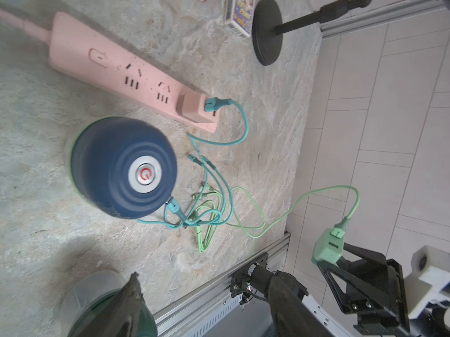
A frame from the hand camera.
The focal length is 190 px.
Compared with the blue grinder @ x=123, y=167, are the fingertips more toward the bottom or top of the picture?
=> bottom
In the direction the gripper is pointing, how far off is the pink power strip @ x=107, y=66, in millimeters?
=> 159 millimeters
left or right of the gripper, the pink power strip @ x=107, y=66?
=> left
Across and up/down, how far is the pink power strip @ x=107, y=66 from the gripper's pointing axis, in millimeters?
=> left: 101 millimeters, then up: 95 millimeters
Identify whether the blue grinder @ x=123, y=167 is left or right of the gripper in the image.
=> left
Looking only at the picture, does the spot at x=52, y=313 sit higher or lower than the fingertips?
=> lower
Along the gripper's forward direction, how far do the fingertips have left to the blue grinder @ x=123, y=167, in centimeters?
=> 6.7 centimeters
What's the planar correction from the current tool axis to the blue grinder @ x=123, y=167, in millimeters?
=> left: 62 millimeters, then up: 30 millimeters
